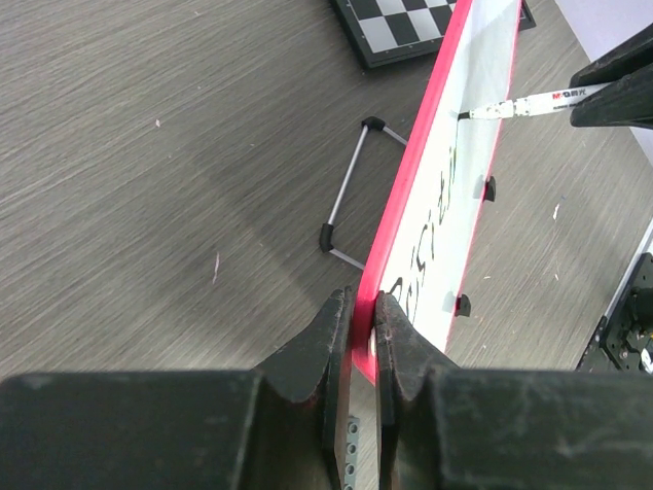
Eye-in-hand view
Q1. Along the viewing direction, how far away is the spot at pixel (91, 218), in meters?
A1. 0.330

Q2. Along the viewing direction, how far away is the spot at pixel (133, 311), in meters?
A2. 0.329

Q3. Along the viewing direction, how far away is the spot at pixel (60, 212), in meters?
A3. 0.323

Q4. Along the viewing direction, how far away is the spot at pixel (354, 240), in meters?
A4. 0.421

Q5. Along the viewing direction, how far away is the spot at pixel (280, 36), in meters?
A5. 0.429

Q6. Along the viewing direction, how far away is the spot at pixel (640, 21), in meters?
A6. 0.621

